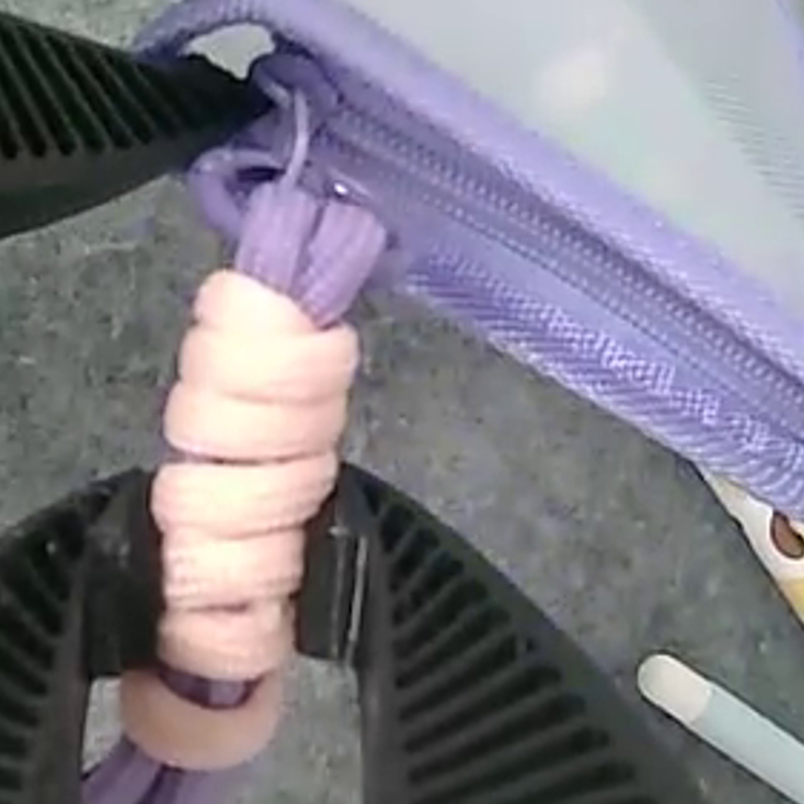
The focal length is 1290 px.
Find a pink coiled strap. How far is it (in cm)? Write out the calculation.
Pixel: (250, 399)
Opposite edges: (188, 771), (278, 296)
Size in pixels = sqrt((278 - 188)^2 + (771 - 296)^2) = 483 px
Actual size: about 4.7 cm
Distance = focal length * actual size / size in pixels = 1290 * 4.7 / 483 = 12.6 cm
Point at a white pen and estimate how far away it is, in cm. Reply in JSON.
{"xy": [779, 742], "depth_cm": 29.6}
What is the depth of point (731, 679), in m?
0.302
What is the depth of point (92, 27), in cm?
30.9
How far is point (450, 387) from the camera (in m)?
0.305
